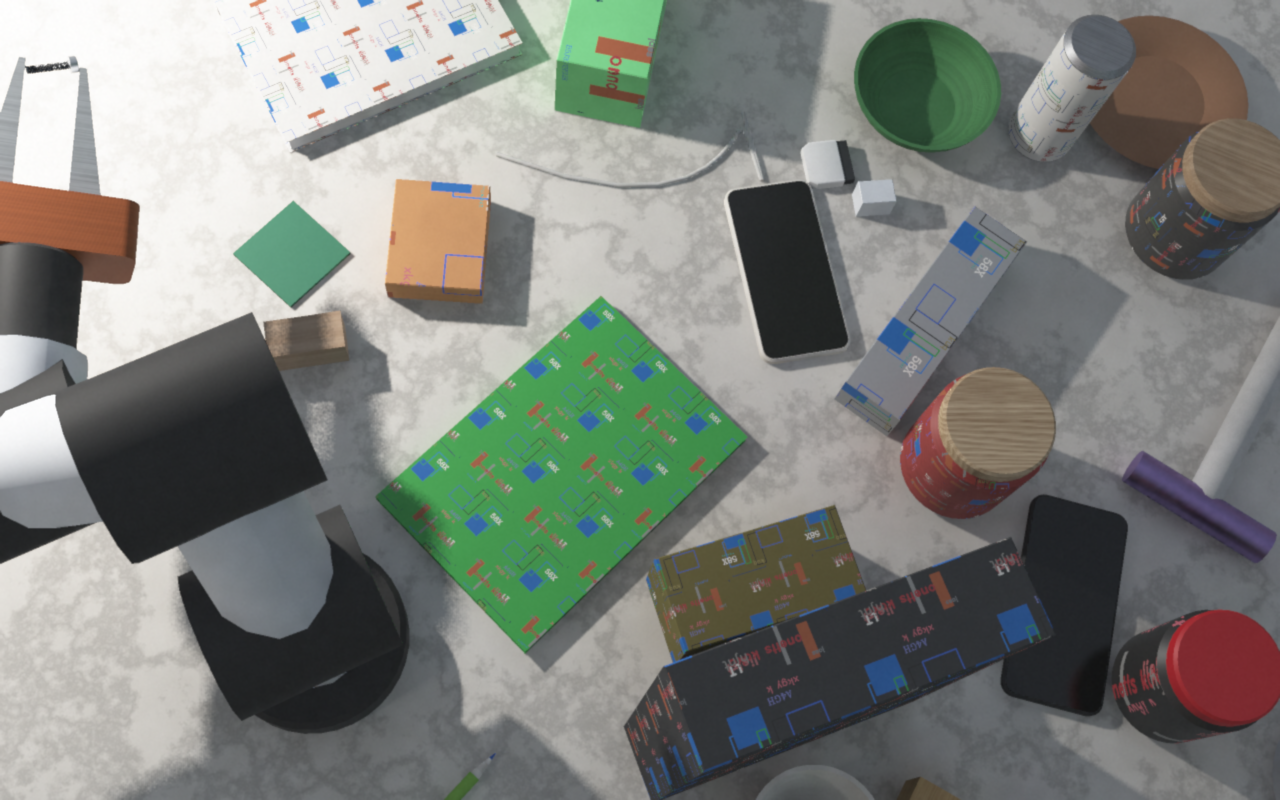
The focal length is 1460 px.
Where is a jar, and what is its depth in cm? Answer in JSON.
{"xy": [1197, 676], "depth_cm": 93.0}
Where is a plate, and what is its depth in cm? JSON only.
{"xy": [1169, 91], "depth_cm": 118.4}
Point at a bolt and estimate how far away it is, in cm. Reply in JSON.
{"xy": [55, 66], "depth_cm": 93.2}
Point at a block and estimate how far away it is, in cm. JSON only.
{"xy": [874, 197], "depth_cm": 111.0}
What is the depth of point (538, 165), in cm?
111.9
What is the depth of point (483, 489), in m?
1.03
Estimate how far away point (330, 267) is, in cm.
107.8
